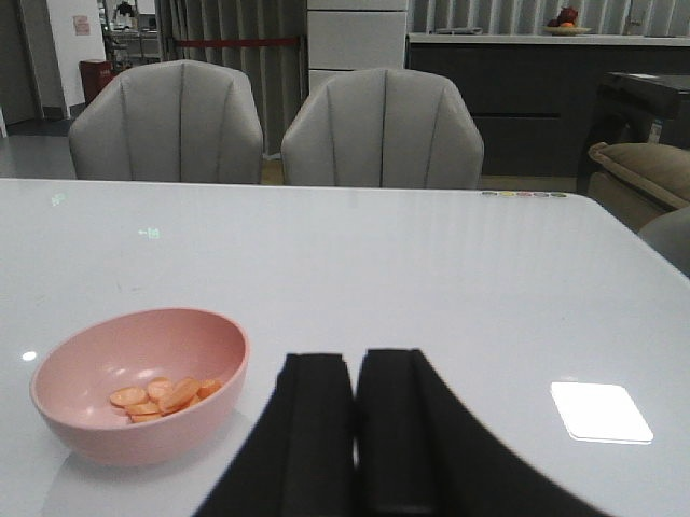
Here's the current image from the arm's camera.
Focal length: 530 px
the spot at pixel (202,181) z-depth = 1.40 metres
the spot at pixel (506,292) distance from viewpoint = 0.57 metres
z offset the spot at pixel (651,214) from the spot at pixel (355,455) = 1.20 metres
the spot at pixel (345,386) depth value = 0.11 metres
